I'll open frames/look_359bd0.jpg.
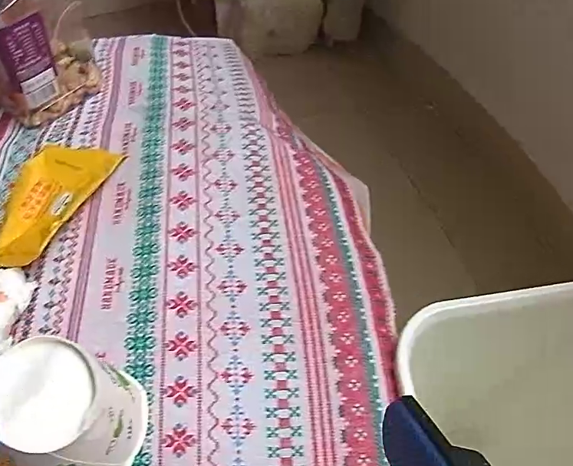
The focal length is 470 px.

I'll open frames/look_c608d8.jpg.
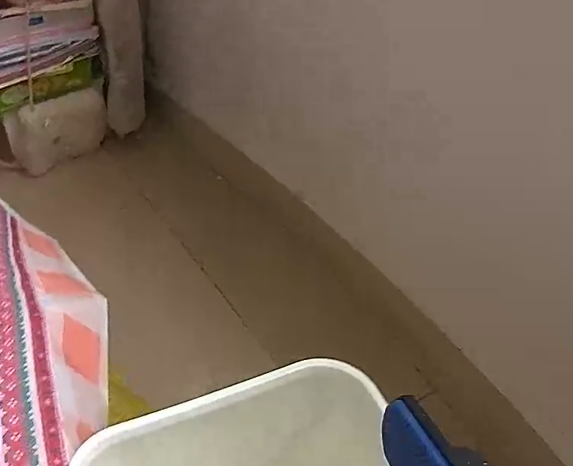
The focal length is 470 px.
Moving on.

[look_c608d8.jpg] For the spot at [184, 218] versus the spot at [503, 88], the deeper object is the spot at [184, 218].
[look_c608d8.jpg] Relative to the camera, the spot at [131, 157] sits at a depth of 982 millimeters.
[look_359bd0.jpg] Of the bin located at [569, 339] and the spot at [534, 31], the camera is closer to the bin located at [569, 339].
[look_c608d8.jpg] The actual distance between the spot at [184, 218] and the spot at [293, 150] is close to 247 millimeters.
